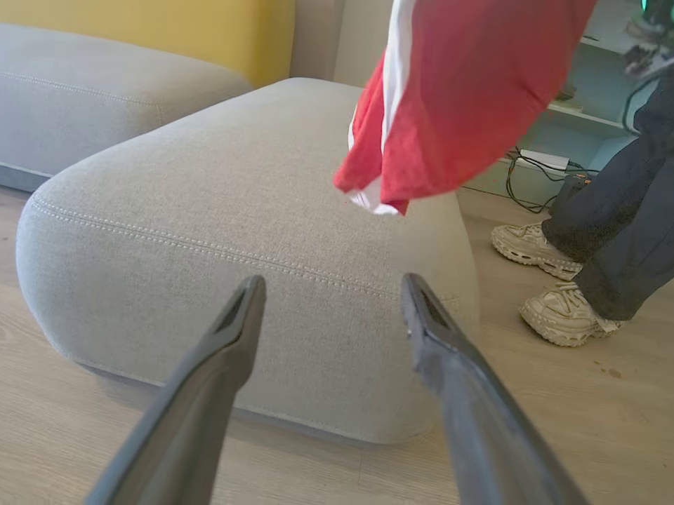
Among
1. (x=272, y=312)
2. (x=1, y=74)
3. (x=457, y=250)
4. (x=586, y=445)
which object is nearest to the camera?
(x=272, y=312)

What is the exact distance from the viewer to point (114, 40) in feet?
3.701

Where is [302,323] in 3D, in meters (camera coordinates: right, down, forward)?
(-0.037, 0.075, 0.368)

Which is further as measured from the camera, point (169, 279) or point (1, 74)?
point (1, 74)

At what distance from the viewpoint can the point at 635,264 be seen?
70.8 cm

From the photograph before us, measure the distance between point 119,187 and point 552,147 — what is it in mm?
1721

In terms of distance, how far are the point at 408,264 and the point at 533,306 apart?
0.620 meters

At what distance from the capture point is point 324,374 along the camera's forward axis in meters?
0.396

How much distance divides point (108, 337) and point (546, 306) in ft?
2.866

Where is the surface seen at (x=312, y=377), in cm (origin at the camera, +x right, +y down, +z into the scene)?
(-2.9, 14.4, 40.1)

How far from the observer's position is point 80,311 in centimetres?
41.0

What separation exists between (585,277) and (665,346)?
1.208 ft

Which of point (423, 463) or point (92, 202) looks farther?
point (423, 463)

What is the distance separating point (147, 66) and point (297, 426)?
3.218 feet

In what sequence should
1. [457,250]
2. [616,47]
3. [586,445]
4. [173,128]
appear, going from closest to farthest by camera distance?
1. [457,250]
2. [173,128]
3. [586,445]
4. [616,47]

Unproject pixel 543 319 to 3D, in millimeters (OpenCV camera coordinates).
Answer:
(490, 159, 805)

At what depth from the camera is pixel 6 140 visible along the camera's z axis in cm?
78.0

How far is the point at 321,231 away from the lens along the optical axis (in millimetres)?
377

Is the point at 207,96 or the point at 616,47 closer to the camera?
the point at 207,96

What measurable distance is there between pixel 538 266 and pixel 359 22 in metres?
1.109

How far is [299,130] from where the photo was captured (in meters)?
0.595

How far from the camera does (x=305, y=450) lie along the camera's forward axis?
1.767 ft

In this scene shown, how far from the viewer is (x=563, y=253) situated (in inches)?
40.97
